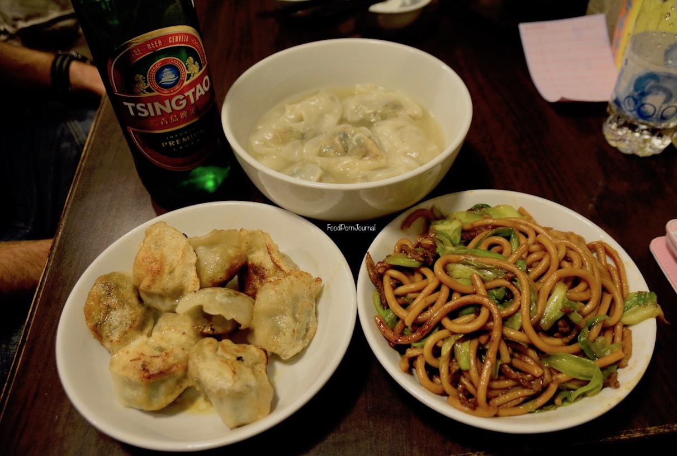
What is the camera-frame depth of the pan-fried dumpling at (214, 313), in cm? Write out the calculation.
Edge pixels: (175, 310), (253, 310)
True size across the view ≈ 6.0 cm
Apparent size = 253 - 175 = 78 px
Focal length ≈ 600 px
Distance = focal length × true size / apparent size = 600 × 6.0 / 78 = 46.2 cm
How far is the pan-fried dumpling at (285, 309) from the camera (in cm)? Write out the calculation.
Edge pixels: (288, 274), (287, 360)
True size across the view ≈ 6.7 cm
Apparent size = √((288 - 287)² + (360 - 274)²) = 86 px
Distance = focal length × true size / apparent size = 600 × 6.7 / 86 = 46.7 cm
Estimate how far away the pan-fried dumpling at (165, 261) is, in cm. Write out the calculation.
Edge pixels: (164, 222), (165, 312)
True size across the view ≈ 7.3 cm
Apparent size = √((165 - 164)² + (312 - 222)²) = 90 px
Distance = focal length × true size / apparent size = 600 × 7.3 / 90 = 48.7 cm
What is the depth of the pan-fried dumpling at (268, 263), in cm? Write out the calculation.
Edge pixels: (254, 230), (254, 298)
True size across the view ≈ 5.8 cm
Apparent size = 298 - 230 = 68 px
Distance = focal length × true size / apparent size = 600 × 5.8 / 68 = 51.2 cm
